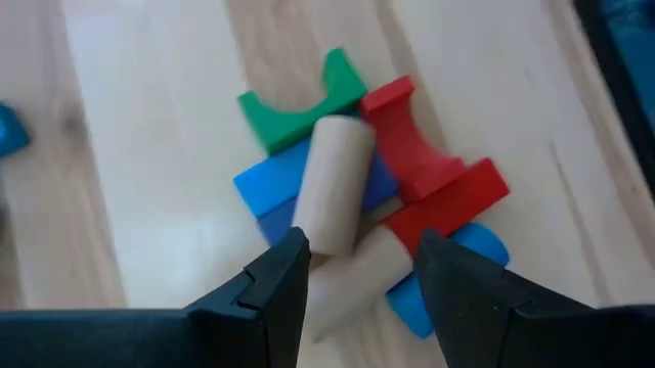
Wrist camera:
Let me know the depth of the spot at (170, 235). approx. 17.3 centimeters
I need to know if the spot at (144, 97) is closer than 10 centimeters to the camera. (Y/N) N
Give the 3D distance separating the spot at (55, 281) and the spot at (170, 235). approx. 5.7 centimeters
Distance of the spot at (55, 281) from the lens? approx. 16.2 centimeters
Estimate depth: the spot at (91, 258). approx. 16.6 centimeters
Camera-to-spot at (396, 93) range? approx. 17.1 centimeters
